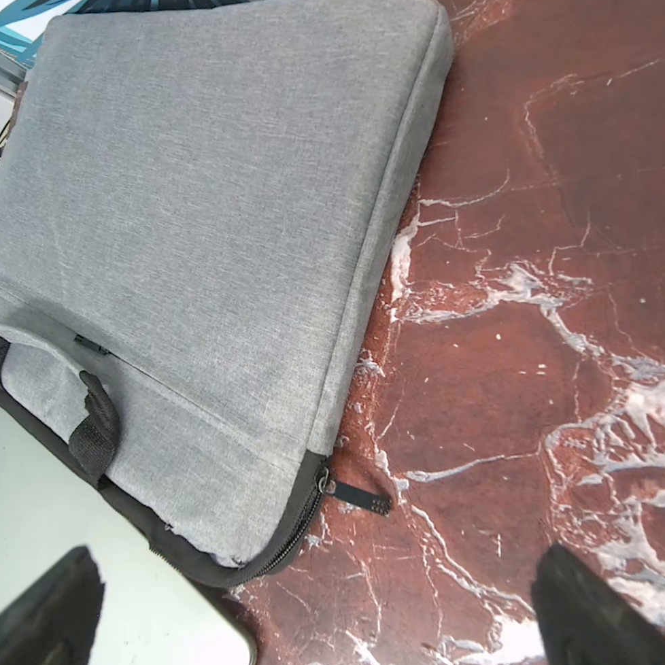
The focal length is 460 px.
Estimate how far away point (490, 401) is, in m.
0.210
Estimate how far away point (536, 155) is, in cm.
21.9
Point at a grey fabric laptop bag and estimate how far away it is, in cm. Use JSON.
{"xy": [164, 296], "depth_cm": 28.8}
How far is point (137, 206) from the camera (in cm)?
31.2
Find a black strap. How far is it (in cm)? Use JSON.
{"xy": [96, 438], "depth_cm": 27.1}
